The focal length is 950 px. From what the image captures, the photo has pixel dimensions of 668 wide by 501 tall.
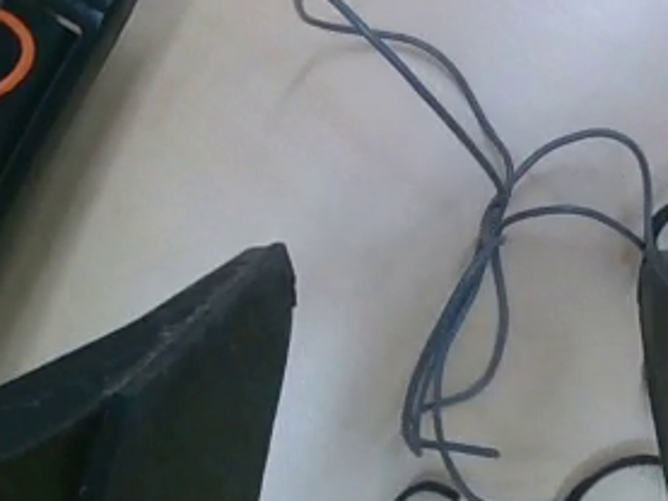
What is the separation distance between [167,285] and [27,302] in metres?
0.034

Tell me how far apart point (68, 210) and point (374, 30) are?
0.286ft

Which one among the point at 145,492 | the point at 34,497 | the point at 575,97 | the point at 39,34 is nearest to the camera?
the point at 34,497

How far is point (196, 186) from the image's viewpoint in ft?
0.790

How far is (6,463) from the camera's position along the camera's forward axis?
0.244ft

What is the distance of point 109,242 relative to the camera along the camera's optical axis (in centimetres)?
24.4

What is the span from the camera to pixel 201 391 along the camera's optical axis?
0.110 m

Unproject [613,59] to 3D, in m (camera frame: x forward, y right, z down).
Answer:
(0.227, 0.070, -0.048)

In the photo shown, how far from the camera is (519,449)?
0.752ft

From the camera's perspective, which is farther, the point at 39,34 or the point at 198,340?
the point at 39,34

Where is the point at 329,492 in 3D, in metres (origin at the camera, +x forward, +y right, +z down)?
(0.235, 0.000, 0.058)

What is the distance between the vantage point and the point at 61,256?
24.5 centimetres

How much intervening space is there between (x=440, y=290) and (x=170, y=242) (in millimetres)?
67

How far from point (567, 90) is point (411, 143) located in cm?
4.1

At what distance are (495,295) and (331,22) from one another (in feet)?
0.261

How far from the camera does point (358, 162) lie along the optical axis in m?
0.236

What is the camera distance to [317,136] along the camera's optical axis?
0.778 feet

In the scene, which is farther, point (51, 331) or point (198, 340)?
point (51, 331)

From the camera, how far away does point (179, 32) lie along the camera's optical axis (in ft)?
0.795

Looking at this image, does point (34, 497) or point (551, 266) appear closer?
point (34, 497)

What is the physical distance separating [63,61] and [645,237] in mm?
138

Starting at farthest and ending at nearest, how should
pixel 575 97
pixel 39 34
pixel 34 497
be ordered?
pixel 575 97
pixel 39 34
pixel 34 497

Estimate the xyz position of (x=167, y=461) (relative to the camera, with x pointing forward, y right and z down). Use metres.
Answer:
(0.100, -0.016, 0.021)
